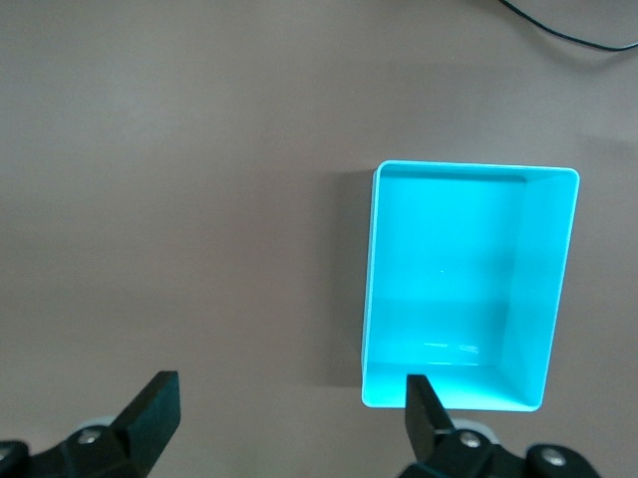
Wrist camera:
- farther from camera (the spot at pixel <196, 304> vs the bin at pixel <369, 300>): the spot at pixel <196, 304>
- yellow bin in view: NO
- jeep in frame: NO
